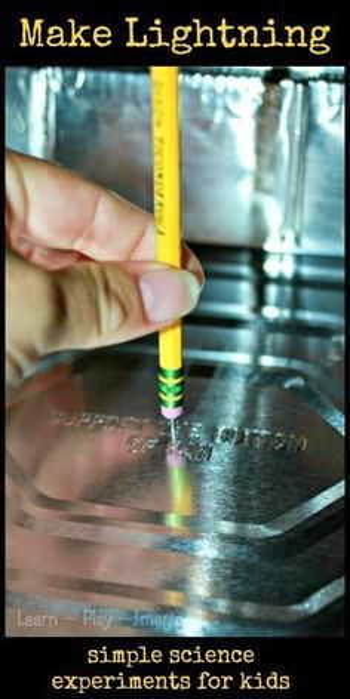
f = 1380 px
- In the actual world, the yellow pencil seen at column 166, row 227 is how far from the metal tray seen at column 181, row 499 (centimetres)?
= 8.4
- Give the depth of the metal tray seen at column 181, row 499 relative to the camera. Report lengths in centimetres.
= 42.1
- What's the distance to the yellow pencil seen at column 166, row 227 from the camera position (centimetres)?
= 39.7
